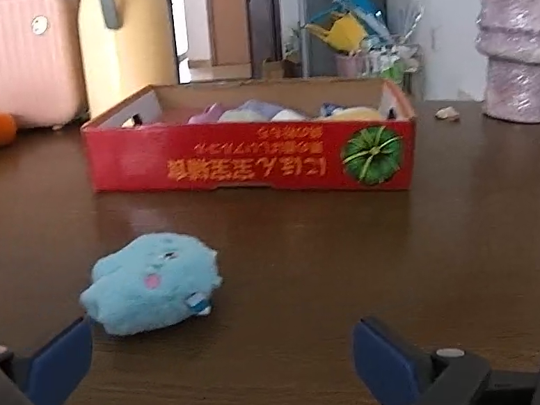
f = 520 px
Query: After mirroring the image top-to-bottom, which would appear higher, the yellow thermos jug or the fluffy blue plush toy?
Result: The fluffy blue plush toy.
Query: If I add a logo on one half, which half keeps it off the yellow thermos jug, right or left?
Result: Right.
